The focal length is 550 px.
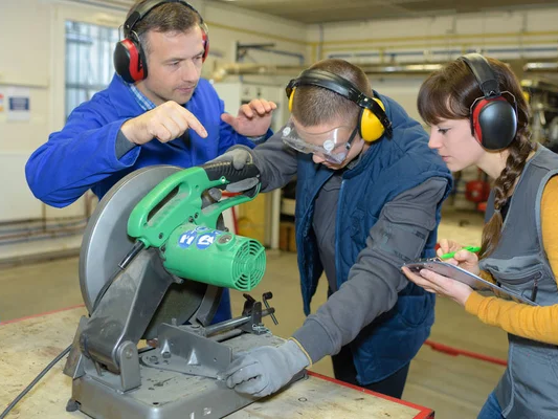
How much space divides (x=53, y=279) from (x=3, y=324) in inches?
141

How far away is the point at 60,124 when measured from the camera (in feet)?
18.1

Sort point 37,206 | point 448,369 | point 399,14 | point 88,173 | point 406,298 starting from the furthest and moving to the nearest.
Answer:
point 399,14 → point 37,206 → point 448,369 → point 406,298 → point 88,173

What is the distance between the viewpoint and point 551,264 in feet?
3.60

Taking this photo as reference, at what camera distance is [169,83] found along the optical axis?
1.58 metres

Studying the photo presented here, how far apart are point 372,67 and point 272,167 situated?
244 inches

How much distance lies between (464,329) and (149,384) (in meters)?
3.57

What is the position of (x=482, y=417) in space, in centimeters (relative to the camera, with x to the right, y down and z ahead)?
(52, 53, 140)

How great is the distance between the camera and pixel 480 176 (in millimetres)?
7086

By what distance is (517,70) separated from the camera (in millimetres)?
6113

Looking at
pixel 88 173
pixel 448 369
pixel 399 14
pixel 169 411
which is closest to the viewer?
pixel 169 411

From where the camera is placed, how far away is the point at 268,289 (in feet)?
16.3

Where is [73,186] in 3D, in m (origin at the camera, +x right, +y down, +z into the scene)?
(-0.51, -0.06, 1.37)

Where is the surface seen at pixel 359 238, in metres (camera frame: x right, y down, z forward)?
(0.22, 0.08, 1.49)

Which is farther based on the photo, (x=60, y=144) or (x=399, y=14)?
(x=399, y=14)

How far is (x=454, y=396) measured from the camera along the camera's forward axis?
3.16 metres

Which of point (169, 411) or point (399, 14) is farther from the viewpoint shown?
point (399, 14)

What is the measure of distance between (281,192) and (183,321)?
5229 mm

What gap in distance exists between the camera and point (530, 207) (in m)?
1.14

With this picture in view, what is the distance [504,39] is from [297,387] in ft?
23.9

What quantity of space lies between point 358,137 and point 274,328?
2758mm

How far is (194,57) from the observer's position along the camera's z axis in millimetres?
1578

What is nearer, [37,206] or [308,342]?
[308,342]
